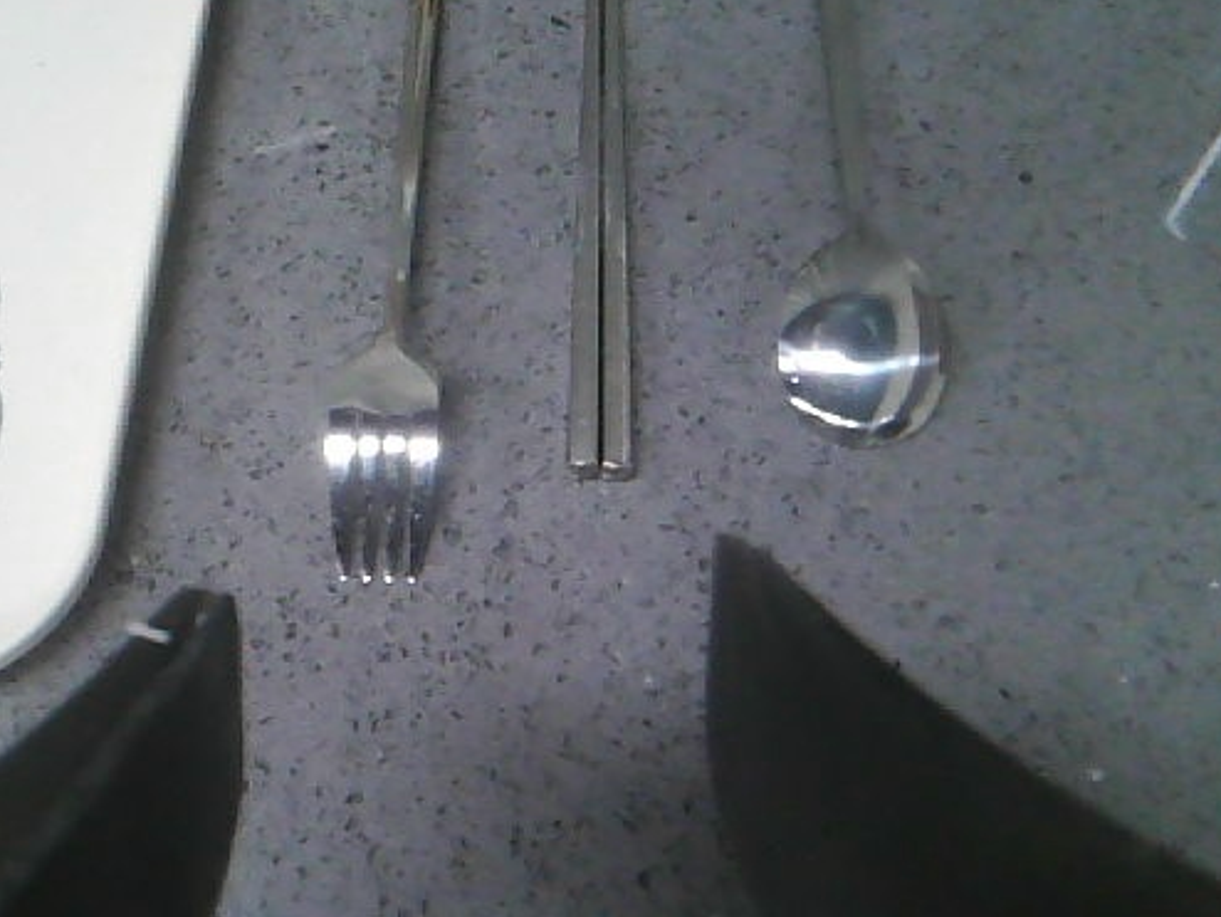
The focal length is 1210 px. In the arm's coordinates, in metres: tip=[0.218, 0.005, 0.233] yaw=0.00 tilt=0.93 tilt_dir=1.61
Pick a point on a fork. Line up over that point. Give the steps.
Fork: pixel (384, 396)
Going straight down, the gripper lands at: (534, 889)
Gap right in the image ≈ -0.029 m
Gap up in the image ≈ 0.101 m
Image right, in the arm's axes = (cos(yaw), sin(yaw)) = (cos(0.00), sin(0.00)) = (1.000, 0.000)
Image up, in the arm's axes = (-sin(yaw), cos(yaw)) = (0.000, 1.000)
Move = gap right · image right + gap up · image up = -0.029 · (1.000, 0.000) + 0.101 · (0.000, 1.000) = (-0.029, 0.101) m
Goal = tip + move = (0.218, 0.005) + (-0.029, 0.101) = (0.189, 0.106) m
Length of the move = √((-0.029)² + 0.101²) = 0.105 m
Lined up before moving (within 0.02 m)? 0.105 ≥ 0.02, so no
